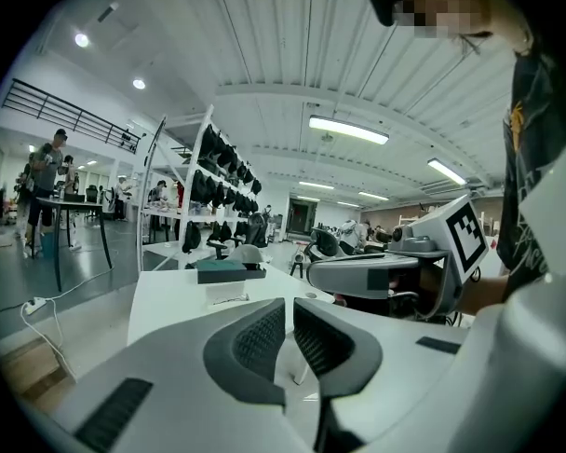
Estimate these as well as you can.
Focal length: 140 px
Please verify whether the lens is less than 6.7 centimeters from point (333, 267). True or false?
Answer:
false
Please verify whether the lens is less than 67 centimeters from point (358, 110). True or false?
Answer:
false
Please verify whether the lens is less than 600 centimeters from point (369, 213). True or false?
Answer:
true
